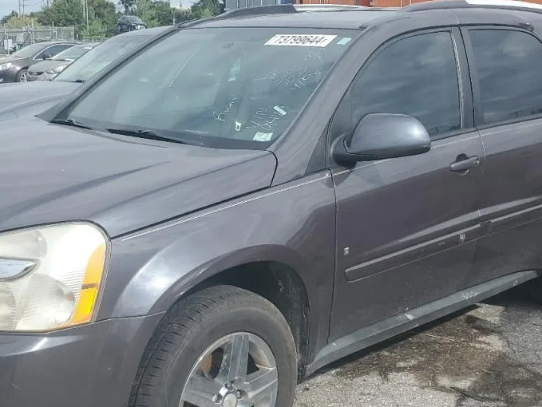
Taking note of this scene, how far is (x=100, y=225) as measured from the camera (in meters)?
2.66

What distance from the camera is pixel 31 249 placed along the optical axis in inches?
101

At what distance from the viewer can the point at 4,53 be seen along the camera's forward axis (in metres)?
46.7

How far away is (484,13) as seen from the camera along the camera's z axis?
4.55 metres

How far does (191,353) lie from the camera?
2.79 meters

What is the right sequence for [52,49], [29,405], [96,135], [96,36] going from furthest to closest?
[96,36], [52,49], [96,135], [29,405]

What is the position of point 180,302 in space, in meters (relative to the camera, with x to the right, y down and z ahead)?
(-0.31, 0.34, 2.85)

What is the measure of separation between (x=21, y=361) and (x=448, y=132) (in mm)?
2388

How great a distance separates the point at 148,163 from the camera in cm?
313

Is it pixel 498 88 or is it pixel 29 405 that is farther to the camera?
pixel 498 88

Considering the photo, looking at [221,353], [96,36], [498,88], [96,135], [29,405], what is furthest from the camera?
[96,36]

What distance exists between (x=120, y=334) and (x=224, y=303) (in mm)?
443

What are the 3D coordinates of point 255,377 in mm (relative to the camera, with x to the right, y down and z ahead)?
(-59, 644, 3077)

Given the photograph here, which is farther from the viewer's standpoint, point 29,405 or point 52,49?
point 52,49

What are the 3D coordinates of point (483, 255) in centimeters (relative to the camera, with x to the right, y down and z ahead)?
(106, 27, 430)

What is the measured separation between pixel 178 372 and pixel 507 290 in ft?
10.8

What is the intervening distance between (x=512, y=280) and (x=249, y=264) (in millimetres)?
2086

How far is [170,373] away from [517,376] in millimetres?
2288

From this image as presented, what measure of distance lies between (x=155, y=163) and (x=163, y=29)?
2.57 meters

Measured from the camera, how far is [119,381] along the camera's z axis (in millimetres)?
2623

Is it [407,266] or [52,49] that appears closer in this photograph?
[407,266]

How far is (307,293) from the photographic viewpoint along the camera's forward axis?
330 centimetres

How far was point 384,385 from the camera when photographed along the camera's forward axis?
4.15 meters
